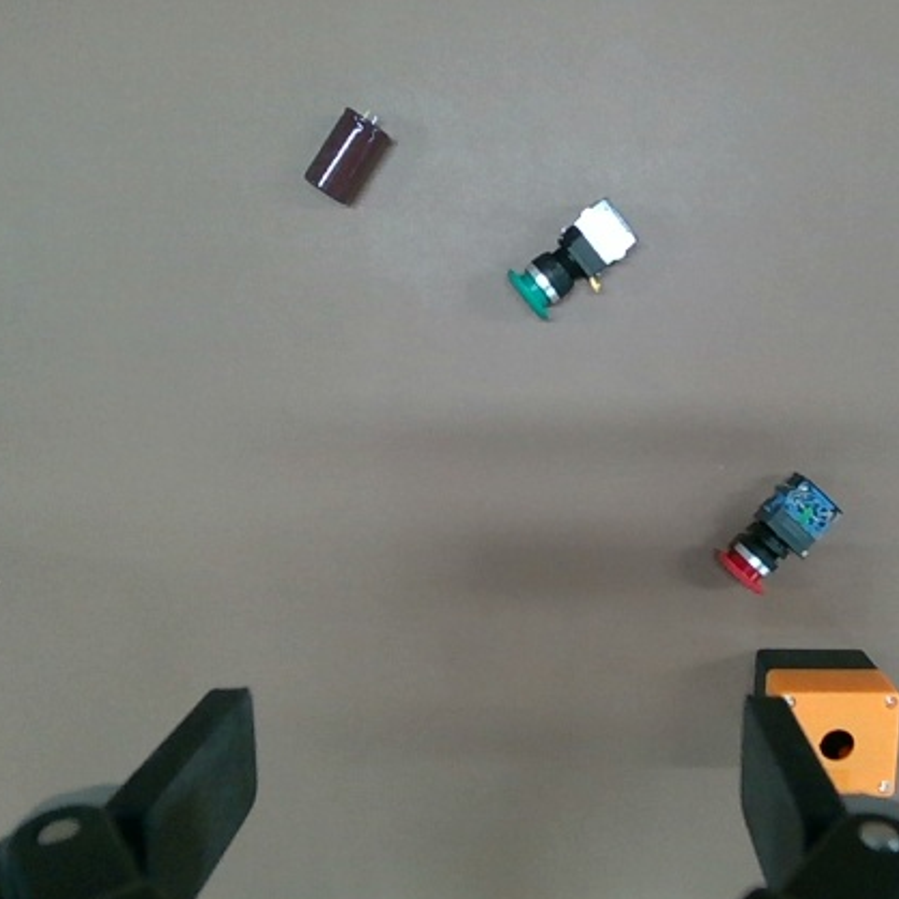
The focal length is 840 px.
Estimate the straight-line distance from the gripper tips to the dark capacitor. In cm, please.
approx 41.5 cm
